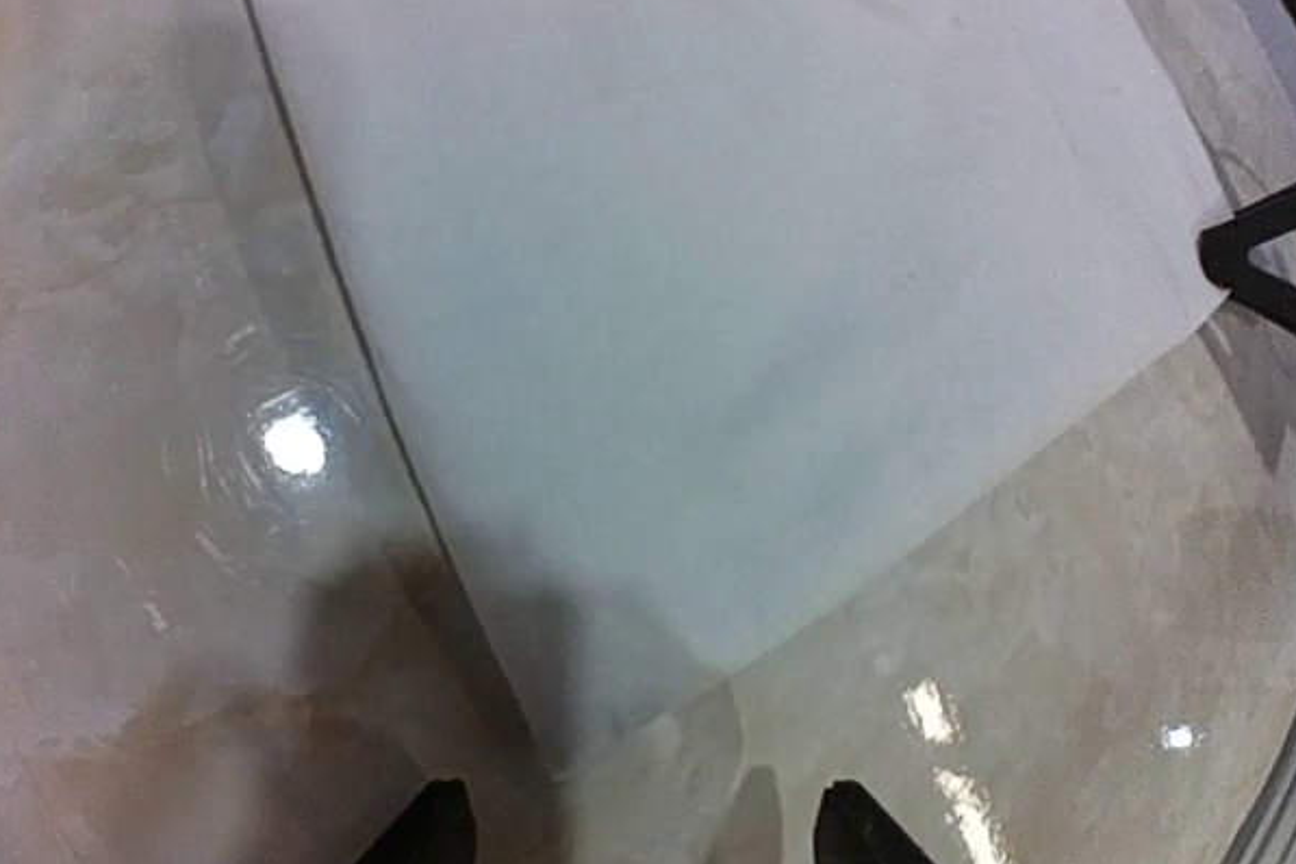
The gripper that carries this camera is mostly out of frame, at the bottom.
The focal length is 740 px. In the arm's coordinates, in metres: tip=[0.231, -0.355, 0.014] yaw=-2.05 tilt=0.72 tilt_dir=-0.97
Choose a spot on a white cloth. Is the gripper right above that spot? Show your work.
White cloth: pixel (745, 235)
Going straight down, the gripper lands at: (612, 797)
Offset right in the picture ≈ 0.022 m
Offset up in the picture ≈ 0.094 m
Picture right, in the arm's axes = (cos(yaw), sin(yaw)) = (cos(-2.05), sin(-2.05)) = (-0.461, -0.887)
Picture up, in the arm's axes = (-sin(yaw), cos(yaw)) = (0.887, -0.461)
Move = offset right × picture right + offset up × picture up = 0.022 × (-0.461, -0.887) + 0.094 × (0.887, -0.461) = (0.073, -0.063) m
New position = tip + move = (0.231, -0.355) + (0.073, -0.063) = (0.304, -0.418) m
Length of the move = √(0.073² + (-0.063)²) = 0.096 m
Lined up (within 0.02 m)? 0.096 ≥ 0.02, so no
